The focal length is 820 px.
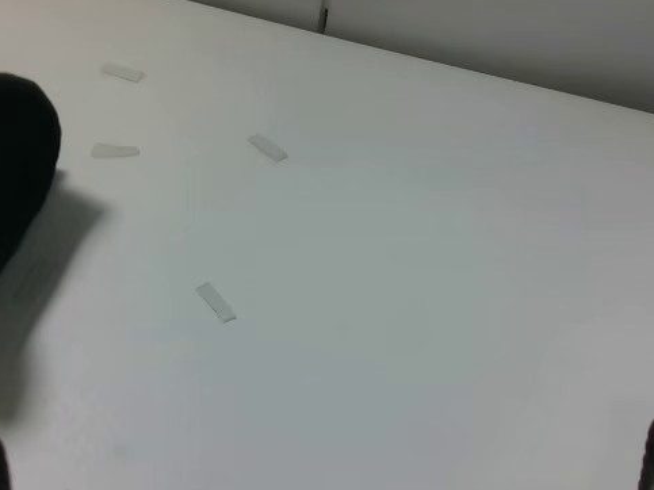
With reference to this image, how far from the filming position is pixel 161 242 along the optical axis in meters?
0.47

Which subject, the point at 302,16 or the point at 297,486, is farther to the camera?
the point at 302,16

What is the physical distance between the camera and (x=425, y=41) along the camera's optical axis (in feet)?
2.29

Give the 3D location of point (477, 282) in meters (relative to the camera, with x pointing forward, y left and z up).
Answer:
(0.501, -0.091, -0.023)

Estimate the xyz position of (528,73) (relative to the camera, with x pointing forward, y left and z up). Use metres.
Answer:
(0.703, -0.168, 0.142)

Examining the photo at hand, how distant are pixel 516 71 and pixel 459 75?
6.6 cm

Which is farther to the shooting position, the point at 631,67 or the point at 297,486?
the point at 631,67

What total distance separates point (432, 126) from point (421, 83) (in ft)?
0.18

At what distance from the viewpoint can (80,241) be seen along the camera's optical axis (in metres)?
0.46

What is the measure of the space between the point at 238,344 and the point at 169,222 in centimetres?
10.1

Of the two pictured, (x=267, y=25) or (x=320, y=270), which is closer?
(x=320, y=270)

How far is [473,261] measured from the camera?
51.4 centimetres

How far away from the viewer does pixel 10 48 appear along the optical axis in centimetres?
60.3

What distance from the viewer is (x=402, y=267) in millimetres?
499

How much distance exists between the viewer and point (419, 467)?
0.39 m

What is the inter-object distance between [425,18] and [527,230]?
22.7cm

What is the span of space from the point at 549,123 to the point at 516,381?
10.33 inches

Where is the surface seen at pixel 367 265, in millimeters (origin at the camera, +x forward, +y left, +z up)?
(494, -24, -13)

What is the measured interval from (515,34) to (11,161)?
42.8 centimetres

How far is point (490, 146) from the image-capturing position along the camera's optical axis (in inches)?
23.88

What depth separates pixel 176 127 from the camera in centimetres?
56.2
